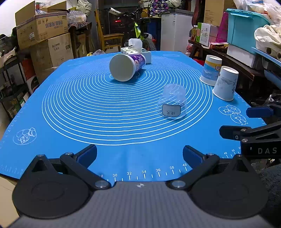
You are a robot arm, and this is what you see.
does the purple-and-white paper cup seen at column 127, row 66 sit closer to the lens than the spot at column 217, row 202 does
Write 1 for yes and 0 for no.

0

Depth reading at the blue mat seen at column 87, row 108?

26.8 cm.

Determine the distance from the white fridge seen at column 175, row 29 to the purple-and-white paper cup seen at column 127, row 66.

133.2 cm.

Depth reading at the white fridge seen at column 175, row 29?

125.6 cm.

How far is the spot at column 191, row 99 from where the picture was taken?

29.2 cm.

